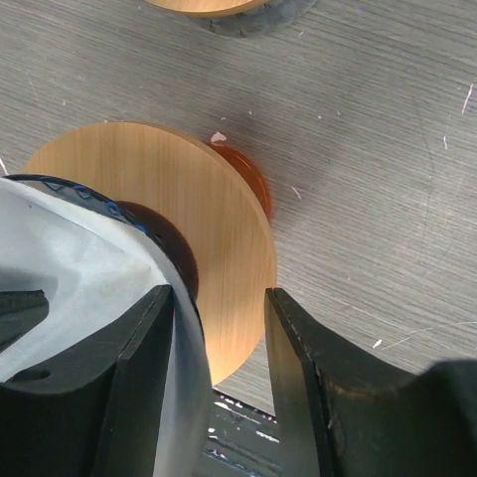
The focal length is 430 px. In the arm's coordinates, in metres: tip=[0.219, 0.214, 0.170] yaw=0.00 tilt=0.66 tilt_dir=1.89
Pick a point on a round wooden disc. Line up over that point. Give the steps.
Round wooden disc: at (150, 166)
Spot straight below the gripper: (227, 280)
Error right in the picture ≈ -0.028 m
Error up in the picture ≈ 0.043 m
Picture right, in the arm's axes = (cos(yaw), sin(yaw)) = (cos(0.00), sin(0.00)) = (1.000, 0.000)
Picture up, in the arm's axes = (-sin(yaw), cos(yaw)) = (0.000, 1.000)
Move = error right × picture right + error up × picture up = -0.028 × (1.000, 0.000) + 0.043 × (0.000, 1.000) = (-0.028, 0.043) m
Target = tip + move = (0.219, 0.214) + (-0.028, 0.043) = (0.191, 0.257) m
Length of the move = √((-0.028)² + 0.043²) = 0.051 m
Lined up already (within 0.02 m)? 0.051 ≥ 0.02, so no
